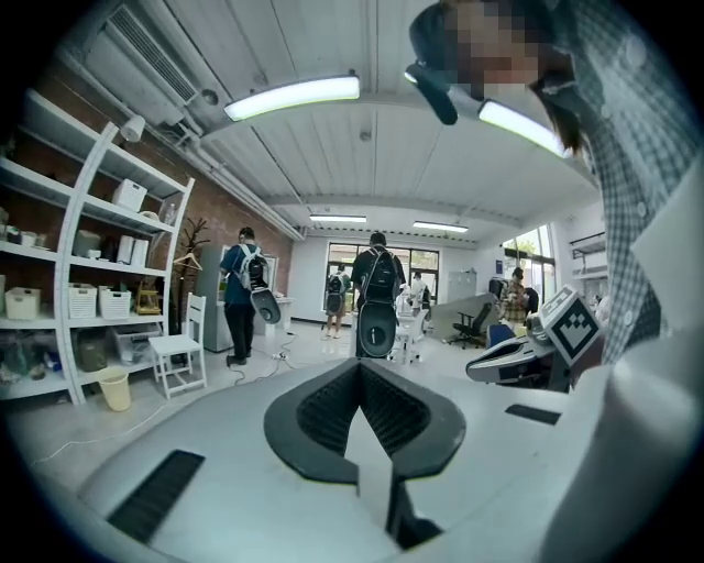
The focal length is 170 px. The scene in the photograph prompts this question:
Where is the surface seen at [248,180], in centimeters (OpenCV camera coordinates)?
(-198.9, -181.5, 246.7)

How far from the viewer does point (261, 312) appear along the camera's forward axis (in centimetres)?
167.5

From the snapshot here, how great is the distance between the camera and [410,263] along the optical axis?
15.366 ft

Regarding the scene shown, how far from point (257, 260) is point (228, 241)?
1.290 meters

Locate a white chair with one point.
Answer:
(176,352)

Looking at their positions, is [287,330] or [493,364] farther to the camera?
[287,330]

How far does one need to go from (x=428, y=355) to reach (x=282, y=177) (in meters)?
3.999

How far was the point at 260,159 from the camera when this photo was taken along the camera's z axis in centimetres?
198.1

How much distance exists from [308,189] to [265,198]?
104.6 centimetres

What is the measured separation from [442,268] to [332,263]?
3.137 meters

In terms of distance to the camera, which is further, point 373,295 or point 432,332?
point 432,332

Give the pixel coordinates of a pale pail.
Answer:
(112, 386)

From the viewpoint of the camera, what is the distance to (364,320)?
55.13 inches

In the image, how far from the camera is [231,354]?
1812mm

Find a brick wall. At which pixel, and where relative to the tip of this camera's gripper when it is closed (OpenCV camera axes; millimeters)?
(219, 220), offset (-2204, -1004, 2028)

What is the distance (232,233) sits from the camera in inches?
97.35

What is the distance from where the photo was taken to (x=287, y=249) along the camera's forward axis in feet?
14.988

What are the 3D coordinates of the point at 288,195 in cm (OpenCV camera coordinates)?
(-137.6, -171.9, 302.7)

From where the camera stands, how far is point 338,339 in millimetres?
3374

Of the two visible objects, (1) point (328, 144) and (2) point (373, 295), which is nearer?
(2) point (373, 295)
